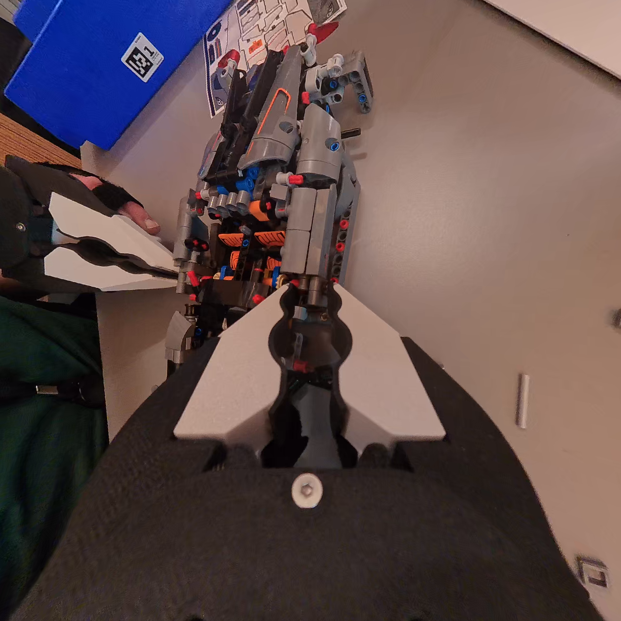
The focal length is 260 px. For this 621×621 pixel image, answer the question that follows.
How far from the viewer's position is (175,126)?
0.316m

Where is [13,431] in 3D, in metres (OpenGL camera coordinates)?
(-0.255, -0.104, -0.224)

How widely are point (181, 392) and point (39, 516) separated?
27.7 centimetres

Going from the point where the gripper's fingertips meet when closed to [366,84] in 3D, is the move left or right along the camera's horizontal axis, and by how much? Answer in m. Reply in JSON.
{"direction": "right", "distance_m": 0.038}

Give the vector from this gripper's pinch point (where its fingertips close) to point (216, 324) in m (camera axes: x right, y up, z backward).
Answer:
(-0.062, -0.024, -0.018)

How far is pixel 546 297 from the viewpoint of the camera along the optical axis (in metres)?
0.126

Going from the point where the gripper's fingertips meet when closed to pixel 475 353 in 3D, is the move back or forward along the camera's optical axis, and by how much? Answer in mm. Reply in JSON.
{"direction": "back", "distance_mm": 18}

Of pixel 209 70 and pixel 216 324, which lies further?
pixel 209 70

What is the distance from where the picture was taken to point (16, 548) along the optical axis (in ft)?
0.651

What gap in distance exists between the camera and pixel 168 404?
0.228 feet

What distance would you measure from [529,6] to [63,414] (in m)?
0.478

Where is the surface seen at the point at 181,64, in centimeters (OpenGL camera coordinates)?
(-16.8, 32.1, -34.0)

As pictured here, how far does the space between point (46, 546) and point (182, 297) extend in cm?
22.7

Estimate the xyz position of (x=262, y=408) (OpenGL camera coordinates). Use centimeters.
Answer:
(-1.3, -2.6, -6.9)

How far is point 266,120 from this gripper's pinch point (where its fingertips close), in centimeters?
10.4

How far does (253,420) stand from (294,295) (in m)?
0.079

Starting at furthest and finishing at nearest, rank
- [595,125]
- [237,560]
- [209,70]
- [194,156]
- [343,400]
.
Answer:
[209,70], [194,156], [595,125], [343,400], [237,560]

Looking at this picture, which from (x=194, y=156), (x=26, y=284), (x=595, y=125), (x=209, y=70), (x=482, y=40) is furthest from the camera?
(x=209, y=70)

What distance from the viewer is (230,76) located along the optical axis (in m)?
0.194

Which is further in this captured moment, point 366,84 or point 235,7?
point 235,7

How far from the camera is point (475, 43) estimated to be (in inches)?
6.59

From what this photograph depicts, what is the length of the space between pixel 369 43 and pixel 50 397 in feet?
1.404

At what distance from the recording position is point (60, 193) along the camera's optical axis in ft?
0.601

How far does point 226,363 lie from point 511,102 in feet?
0.686

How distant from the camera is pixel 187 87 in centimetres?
32.0

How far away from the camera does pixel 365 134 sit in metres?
0.191

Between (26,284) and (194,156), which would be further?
(194,156)
